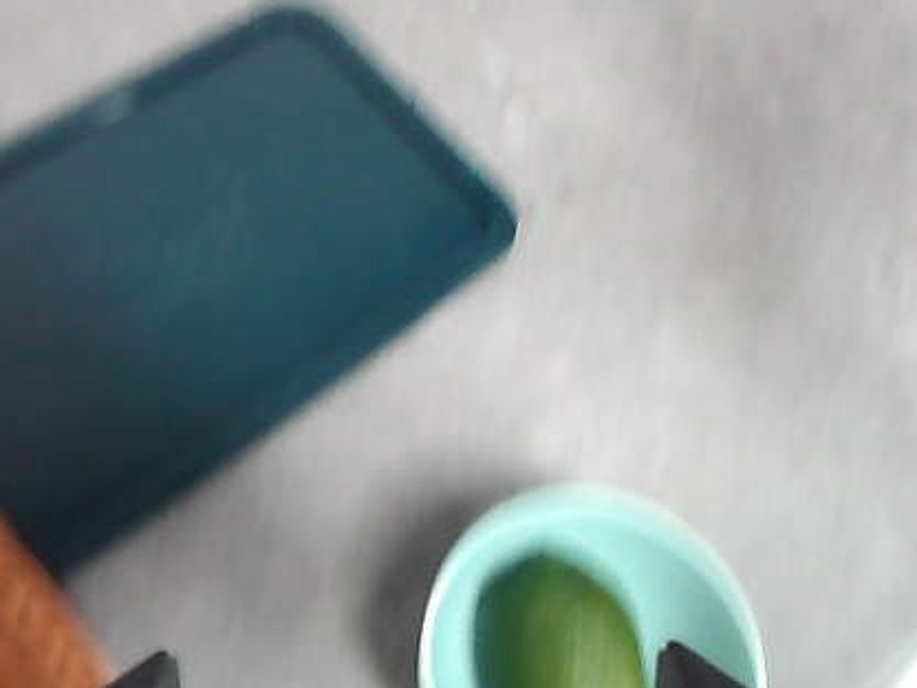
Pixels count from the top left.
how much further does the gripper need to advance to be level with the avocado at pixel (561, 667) around 0.193 meters
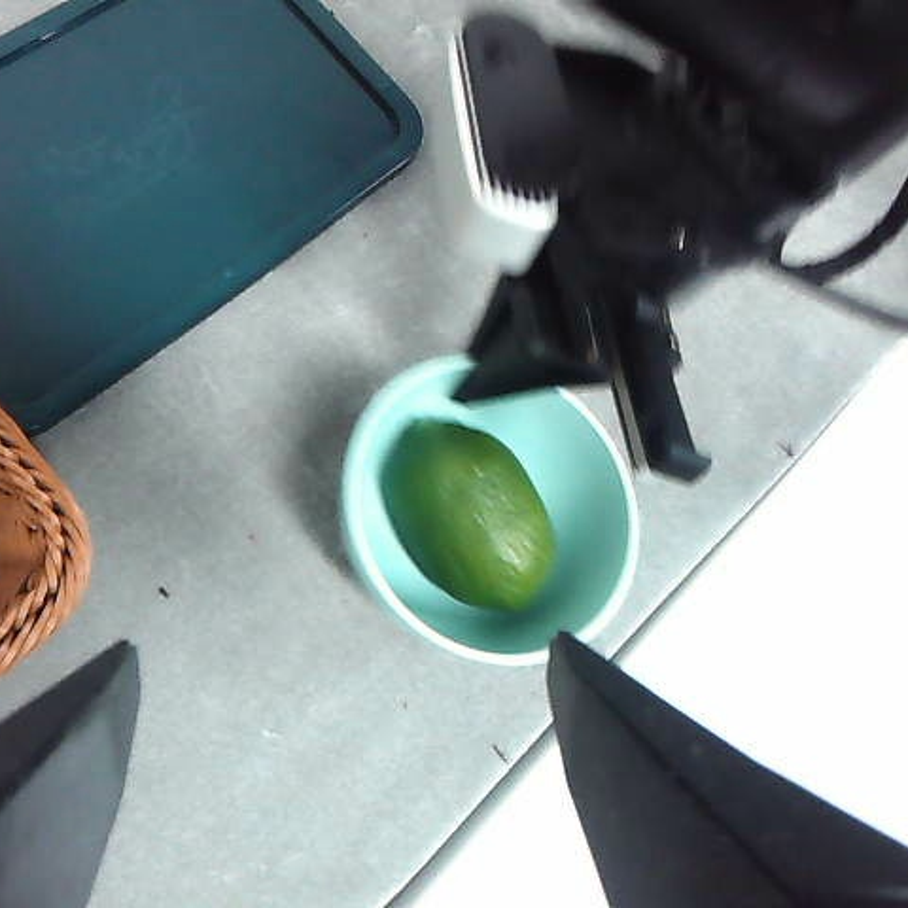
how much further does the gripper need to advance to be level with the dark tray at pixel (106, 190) around 0.315 meters
